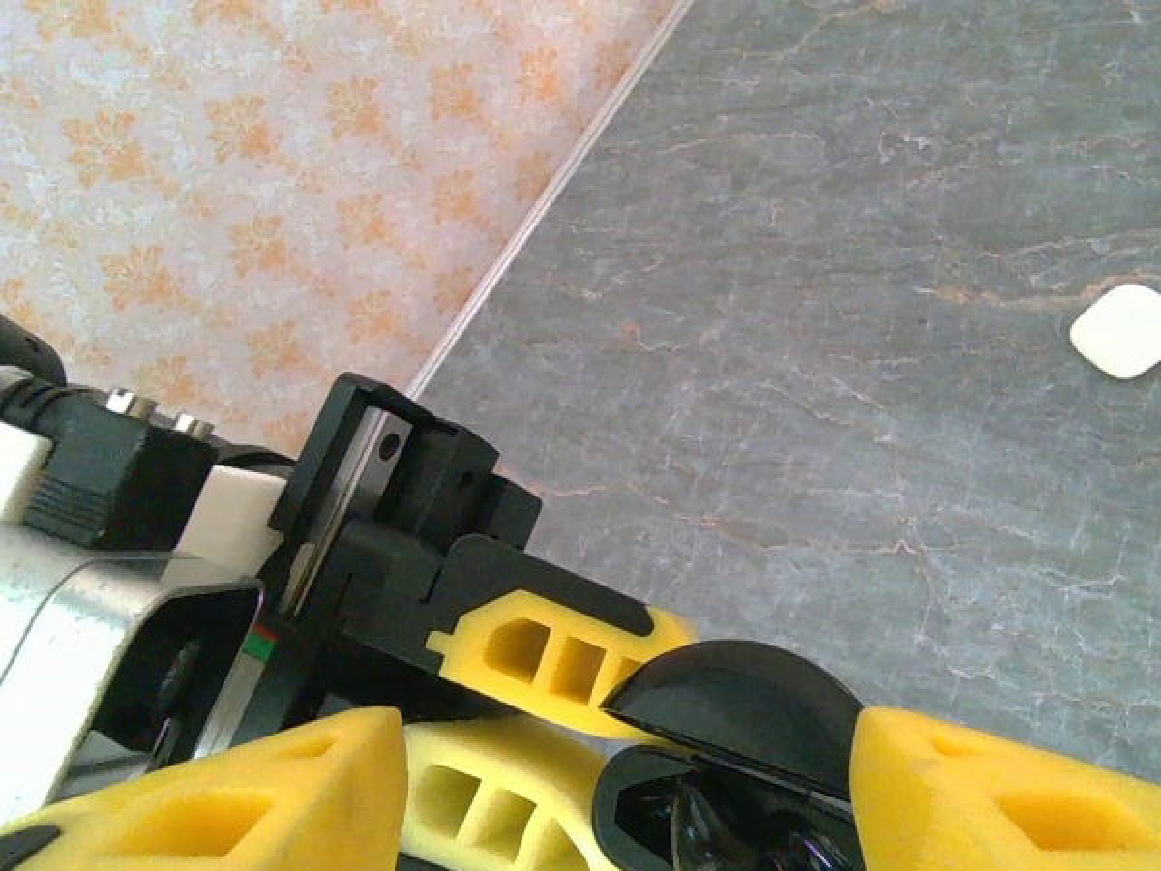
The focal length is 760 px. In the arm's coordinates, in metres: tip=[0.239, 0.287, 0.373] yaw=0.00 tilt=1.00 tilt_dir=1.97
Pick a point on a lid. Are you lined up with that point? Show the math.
Lid: pixel (736, 707)
Spot straight below the gripper: (694, 751)
Offset right in the image ~ 0.006 m
Offset up in the image ~ 0.005 m
Image right, in the arm's axes = (cos(yaw), sin(yaw)) = (cos(0.00), sin(0.00)) = (1.000, 0.000)
Image up, in the arm's axes = (-sin(yaw), cos(yaw)) = (0.000, 1.000)
Move = offset right * image right + offset up * image up = 0.006 * (1.000, 0.000) + 0.005 * (0.000, 1.000) = (0.006, 0.005) m
Target = tip + move = (0.239, 0.287) + (0.006, 0.005) = (0.245, 0.292) m
Distance to move = sqrt(0.006**2 + 0.005**2) = 0.008 m
Lined up (within 0.02 m)? 0.008 < 0.02, so yes
